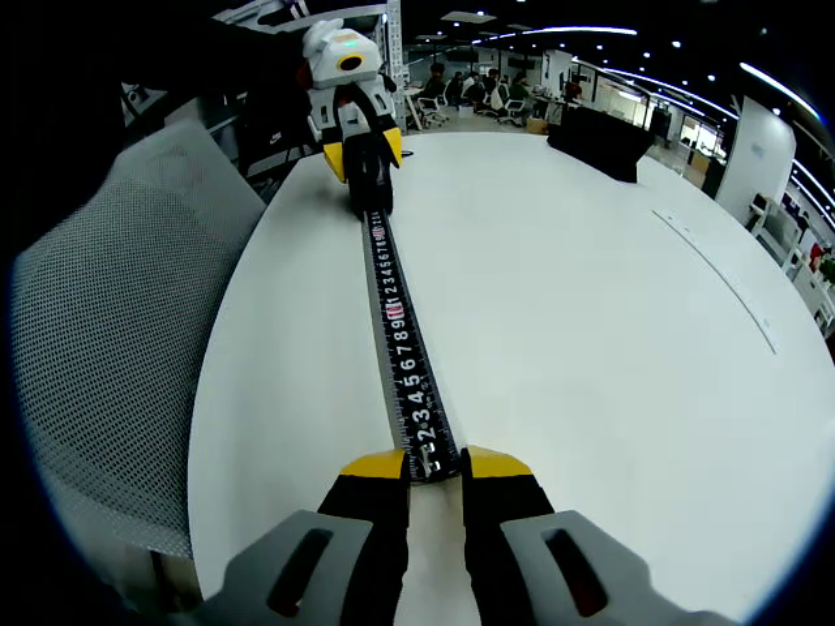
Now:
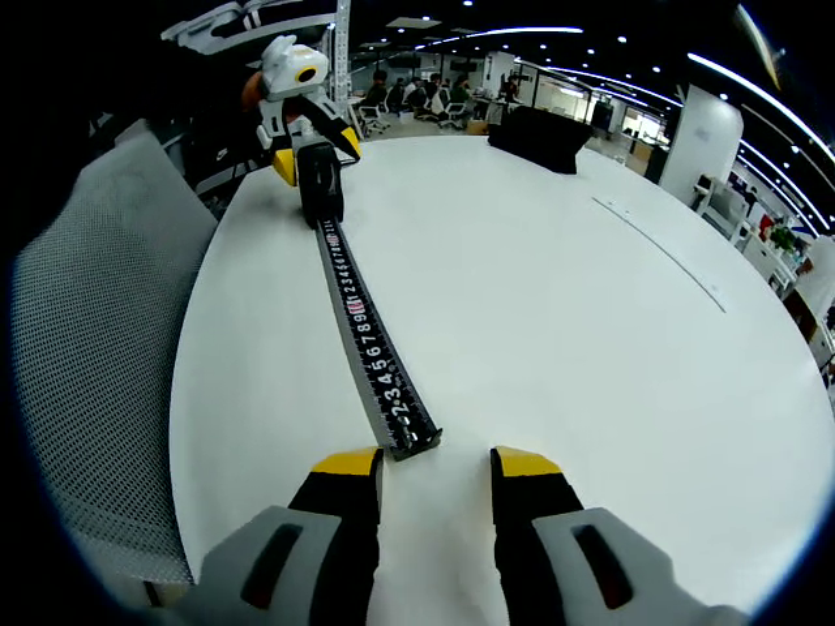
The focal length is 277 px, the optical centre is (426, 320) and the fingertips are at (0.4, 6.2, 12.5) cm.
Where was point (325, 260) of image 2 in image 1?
[367, 256]
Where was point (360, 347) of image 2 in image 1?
[394, 359]
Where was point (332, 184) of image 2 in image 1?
[379, 174]
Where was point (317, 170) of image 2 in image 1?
[363, 159]
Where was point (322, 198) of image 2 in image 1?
[371, 188]
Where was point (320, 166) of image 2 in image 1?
[367, 155]
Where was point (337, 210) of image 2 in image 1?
[386, 202]
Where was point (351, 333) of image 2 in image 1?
[386, 341]
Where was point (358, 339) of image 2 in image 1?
[392, 350]
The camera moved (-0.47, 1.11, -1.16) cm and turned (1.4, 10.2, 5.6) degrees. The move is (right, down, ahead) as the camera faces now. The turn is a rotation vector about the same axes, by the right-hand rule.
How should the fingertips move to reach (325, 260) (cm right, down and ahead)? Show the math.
Same point in image 1: (367, 256)
Lens distortion: too large to triangulate
Depth ~ 22.4 cm
Right of the camera ~ -8.8 cm
Down from the camera ~ -5.2 cm
Offset = (right, down, depth) - fingertips = (-8.8, -5.2, 22.4) - (0.4, 6.2, 12.5) = (-9.2, -11.4, 9.9) cm
If I closed now, would that point be between the fingertips? no
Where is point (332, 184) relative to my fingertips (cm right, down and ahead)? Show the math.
Same point in image 1: (379, 174)
Lens distortion: too large to triangulate
Depth ~ 24.5 cm
Right of the camera ~ -9.6 cm
Down from the camera ~ -13.8 cm
Offset = (right, down, depth) - fingertips = (-9.6, -13.8, 24.5) - (0.4, 6.2, 12.5) = (-10.0, -20.0, 12.0) cm
If I closed now, would that point be between the fingertips? no
